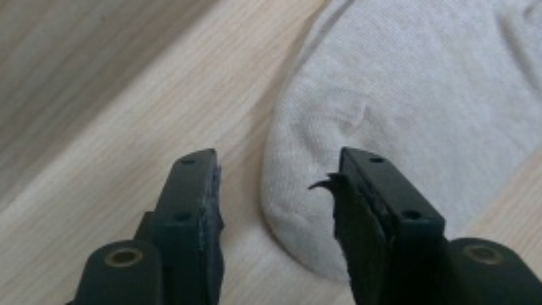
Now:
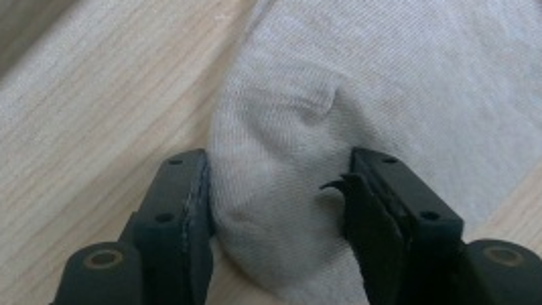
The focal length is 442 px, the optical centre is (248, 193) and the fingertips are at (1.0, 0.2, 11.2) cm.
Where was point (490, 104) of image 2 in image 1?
[476, 124]
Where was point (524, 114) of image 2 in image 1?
[503, 133]
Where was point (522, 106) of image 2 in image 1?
[501, 127]
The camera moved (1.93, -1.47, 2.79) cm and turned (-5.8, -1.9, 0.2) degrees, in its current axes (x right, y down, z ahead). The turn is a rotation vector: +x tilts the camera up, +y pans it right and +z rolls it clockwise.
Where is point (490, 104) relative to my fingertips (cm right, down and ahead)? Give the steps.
Match in image 1: (476, 124)
Lens distortion: small
With the camera's turn undone = (476, 124) rotated by (5.8, 1.9, -0.2) degrees = (500, 75)
Disparity in y = 75 − 104 = -29 px
Pixels from centre = 75 − 193 = -118 px
Depth = (focal length × move down − pixels from centre × move ahead) / disparity = (442 × (-1.47) − (-118) × 2.79) / (-29) = (-649.74 − (-329.22)) / (-29) = -320.52 / (-29) = 11.1 cm
Right of the camera = (x − centre x) × depth / focal length = (490 − 248) × 11.1 / 442 = 6.1 cm
Down from the camera = (y − centre y) × depth / focal length = (104 − 193) × 11.1 / 442 = -2.2 cm
Offset = (right, down, depth) − fingertips = (6.1, -2.2, 11.1) − (1.0, 0.2, 11.2) = (5.1, -2.4, -0.1) cm
If I closed now, would that point be between the fingertips? no
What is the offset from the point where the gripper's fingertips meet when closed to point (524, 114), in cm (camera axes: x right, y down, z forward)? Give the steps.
Match in image 1: (503, 133)
Lens distortion: small
With the camera's turn undone = (503, 133) rotated by (5.8, 1.9, -0.2) degrees = (528, 84)
Disparity in y = 84 − 114 = -30 px
Pixels from centre = 84 − 193 = -109 px
Depth = (focal length × move down − pixels from centre × move ahead) / disparity = (442 × (-1.47) − (-109) × 2.79) / (-30) = (-649.74 − (-304.11)) / (-30) = -345.63 / (-30) = 11.5 cm
Right of the camera = (x − centre x) × depth / focal length = (524 − 248) × 11.5 / 442 = 7.2 cm
Down from the camera = (y − centre y) × depth / focal length = (114 − 193) × 11.5 / 442 = -2.1 cm
Offset = (right, down, depth) − fingertips = (7.2, -2.1, 11.5) − (1.0, 0.2, 11.2) = (6.2, -2.3, 0.3) cm
If I closed now, would that point be between the fingertips? no
